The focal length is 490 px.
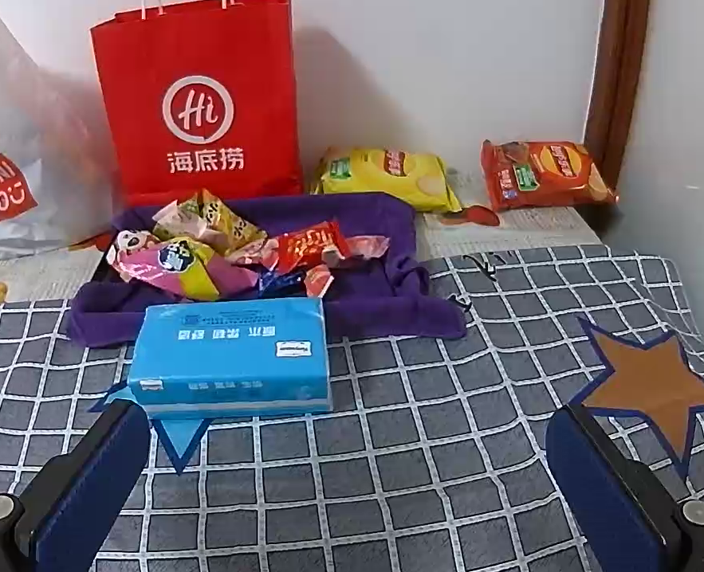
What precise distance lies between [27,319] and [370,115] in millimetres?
514

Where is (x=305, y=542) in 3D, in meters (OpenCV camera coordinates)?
(-0.030, 0.170, 0.294)

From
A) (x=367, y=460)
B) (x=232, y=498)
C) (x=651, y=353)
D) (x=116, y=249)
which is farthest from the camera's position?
(x=116, y=249)

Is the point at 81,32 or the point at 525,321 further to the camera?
the point at 81,32

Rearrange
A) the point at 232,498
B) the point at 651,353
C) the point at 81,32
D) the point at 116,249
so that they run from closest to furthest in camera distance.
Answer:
the point at 232,498 < the point at 651,353 < the point at 116,249 < the point at 81,32

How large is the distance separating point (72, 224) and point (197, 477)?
1.283ft

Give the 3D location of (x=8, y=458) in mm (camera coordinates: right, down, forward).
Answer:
(-292, 151, 326)

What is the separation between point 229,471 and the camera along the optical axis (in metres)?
0.342

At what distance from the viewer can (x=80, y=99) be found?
1.904 feet

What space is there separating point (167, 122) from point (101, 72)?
10.1 cm

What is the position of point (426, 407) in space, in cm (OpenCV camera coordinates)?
(6.1, 9.9, 39.0)

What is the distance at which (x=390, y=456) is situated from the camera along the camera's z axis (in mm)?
356

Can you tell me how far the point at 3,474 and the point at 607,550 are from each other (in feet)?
1.399

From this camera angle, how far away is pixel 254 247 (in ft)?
1.707

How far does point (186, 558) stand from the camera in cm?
27.7

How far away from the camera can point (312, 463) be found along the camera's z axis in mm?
351

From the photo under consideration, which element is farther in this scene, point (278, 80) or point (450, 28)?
point (450, 28)

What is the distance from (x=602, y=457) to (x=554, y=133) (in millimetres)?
728

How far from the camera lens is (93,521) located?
7.7cm

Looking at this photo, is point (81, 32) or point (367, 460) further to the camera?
point (81, 32)

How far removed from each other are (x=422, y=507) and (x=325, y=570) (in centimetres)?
8.0

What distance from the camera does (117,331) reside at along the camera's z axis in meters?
0.418

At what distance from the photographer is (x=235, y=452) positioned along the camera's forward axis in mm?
357
